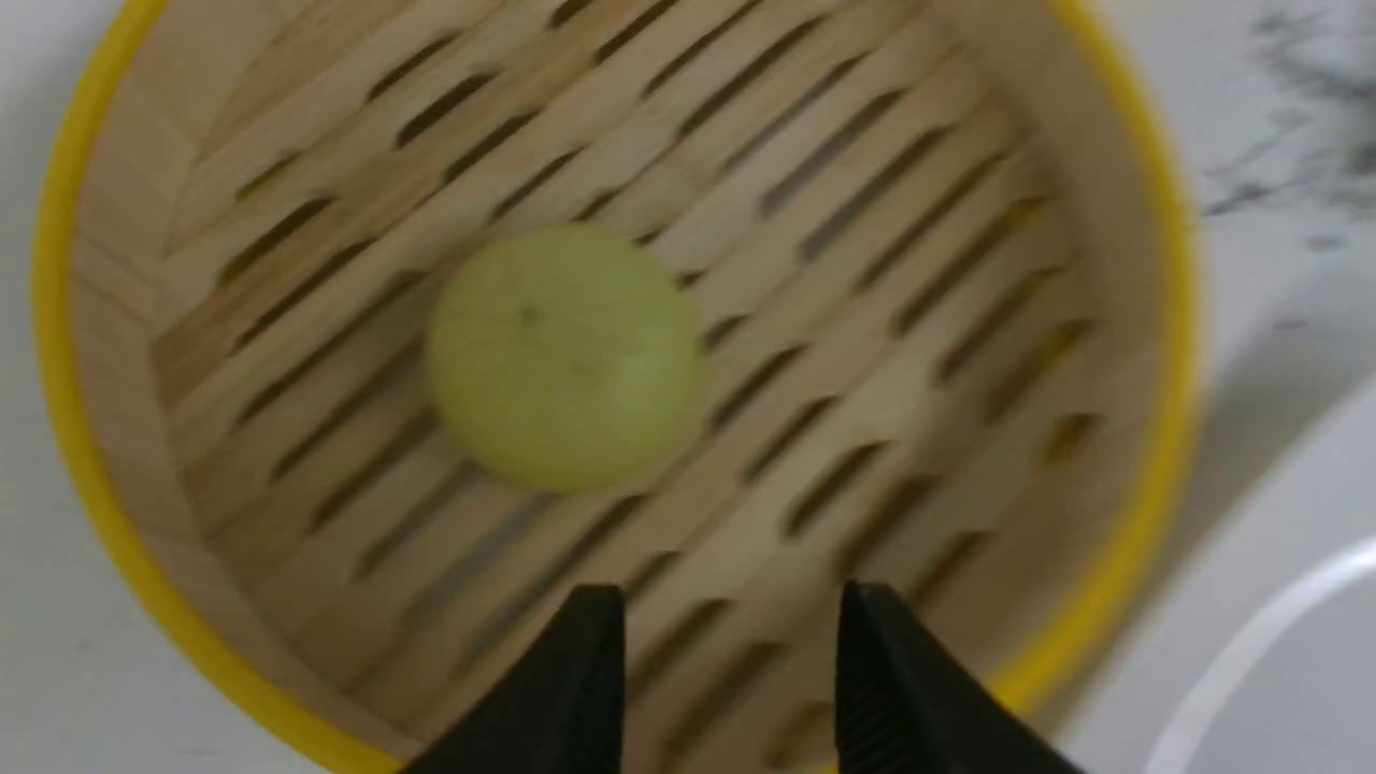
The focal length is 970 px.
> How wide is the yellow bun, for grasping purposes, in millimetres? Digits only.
59
